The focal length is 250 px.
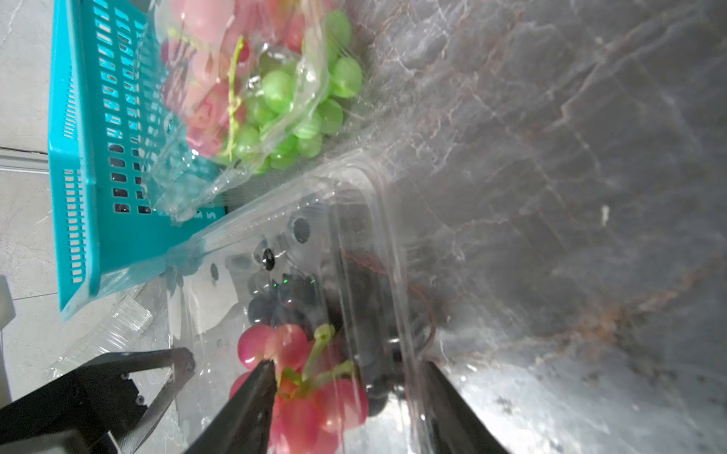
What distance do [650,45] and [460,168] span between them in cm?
6.6

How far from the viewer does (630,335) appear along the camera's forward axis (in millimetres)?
88

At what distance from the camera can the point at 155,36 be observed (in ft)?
0.511

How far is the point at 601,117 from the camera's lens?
91 mm

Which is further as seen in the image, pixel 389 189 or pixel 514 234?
pixel 389 189

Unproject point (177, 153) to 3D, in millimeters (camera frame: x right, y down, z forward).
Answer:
(-101, -41, 150)

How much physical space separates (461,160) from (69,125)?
0.512m

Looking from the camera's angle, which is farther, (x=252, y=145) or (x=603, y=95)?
(x=252, y=145)

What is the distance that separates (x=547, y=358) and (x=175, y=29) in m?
0.227

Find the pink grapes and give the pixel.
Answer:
(311, 409)

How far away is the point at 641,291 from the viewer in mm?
87

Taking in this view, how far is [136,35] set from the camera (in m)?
0.212

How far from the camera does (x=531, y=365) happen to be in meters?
0.106

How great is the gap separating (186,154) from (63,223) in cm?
40.2

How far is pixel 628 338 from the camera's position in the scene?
0.291ft

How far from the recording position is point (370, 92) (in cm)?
15.0

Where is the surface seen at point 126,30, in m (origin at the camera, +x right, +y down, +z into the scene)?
(-0.181, -0.149, 0.206)

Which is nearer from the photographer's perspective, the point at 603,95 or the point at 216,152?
the point at 603,95
